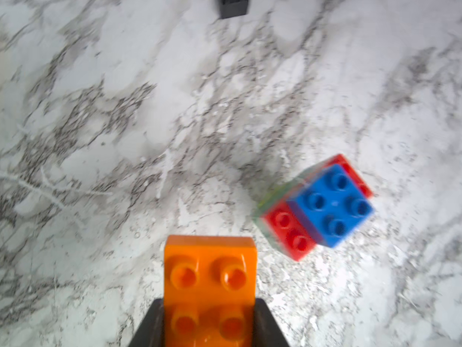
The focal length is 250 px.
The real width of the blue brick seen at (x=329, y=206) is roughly 3 cm.
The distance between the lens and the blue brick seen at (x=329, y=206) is 13 cm.
